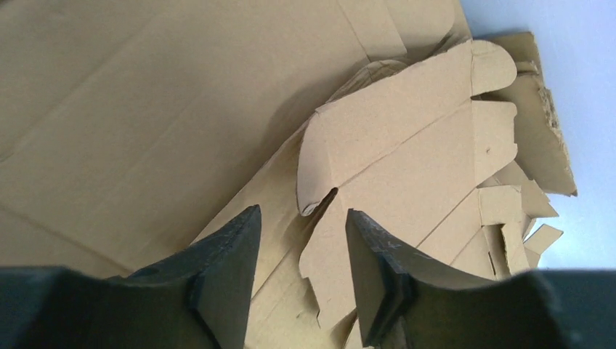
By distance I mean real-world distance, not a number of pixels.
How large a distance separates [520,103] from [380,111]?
176 mm

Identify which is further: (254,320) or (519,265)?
(519,265)

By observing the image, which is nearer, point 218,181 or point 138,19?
point 138,19

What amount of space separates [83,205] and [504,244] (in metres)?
0.367

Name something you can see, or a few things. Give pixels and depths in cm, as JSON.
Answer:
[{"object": "lighter sheet", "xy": [407, 145], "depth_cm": 22.0}]

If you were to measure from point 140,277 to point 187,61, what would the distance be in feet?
0.324

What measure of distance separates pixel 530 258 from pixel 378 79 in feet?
1.119

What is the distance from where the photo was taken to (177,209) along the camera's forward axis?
13.6 cm

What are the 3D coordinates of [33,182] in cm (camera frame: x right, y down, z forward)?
(-9.4, 0.2, 10.5)

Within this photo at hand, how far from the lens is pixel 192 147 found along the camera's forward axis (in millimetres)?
138

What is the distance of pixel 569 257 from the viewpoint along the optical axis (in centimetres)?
49.6

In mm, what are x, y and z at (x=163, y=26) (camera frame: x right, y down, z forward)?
(-60, -62, 127)

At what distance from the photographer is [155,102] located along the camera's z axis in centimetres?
12.7

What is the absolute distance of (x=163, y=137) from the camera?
0.427ft

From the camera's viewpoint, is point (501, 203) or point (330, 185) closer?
point (330, 185)

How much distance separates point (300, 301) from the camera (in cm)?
17.7

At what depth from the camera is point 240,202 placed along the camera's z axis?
0.151 m

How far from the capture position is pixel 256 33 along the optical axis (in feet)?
0.505
